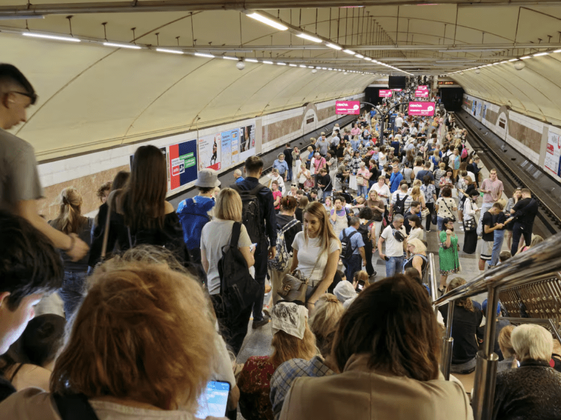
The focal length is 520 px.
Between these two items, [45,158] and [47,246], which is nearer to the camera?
[47,246]

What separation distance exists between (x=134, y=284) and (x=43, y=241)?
1.58 ft

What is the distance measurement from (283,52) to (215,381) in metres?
16.4

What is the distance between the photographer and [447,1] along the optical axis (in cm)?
532

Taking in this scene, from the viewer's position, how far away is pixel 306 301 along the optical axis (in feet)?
16.8

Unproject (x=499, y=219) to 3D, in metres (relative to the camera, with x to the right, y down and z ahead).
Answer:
(4.03, 0.17, 9.72)

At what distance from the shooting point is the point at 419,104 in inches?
983

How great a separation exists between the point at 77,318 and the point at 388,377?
0.96m

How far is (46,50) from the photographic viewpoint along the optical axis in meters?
7.89

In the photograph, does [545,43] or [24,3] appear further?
[545,43]

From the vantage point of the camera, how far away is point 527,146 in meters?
25.2

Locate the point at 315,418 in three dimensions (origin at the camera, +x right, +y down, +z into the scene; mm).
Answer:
(110, 665, 1673)

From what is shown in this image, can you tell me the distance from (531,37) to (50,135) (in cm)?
1121

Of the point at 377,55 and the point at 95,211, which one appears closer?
the point at 95,211

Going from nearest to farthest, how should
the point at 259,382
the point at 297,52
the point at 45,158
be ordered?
the point at 259,382, the point at 45,158, the point at 297,52

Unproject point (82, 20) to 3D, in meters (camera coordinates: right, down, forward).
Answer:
(-3.06, -2.93, 8.05)

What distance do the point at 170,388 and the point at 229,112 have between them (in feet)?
65.9

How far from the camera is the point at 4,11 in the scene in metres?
5.75

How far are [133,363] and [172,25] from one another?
9712 mm

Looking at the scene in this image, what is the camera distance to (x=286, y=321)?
10.0 feet

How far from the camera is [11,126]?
8.58 ft

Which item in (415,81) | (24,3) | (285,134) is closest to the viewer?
(24,3)

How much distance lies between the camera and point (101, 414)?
44.9 inches
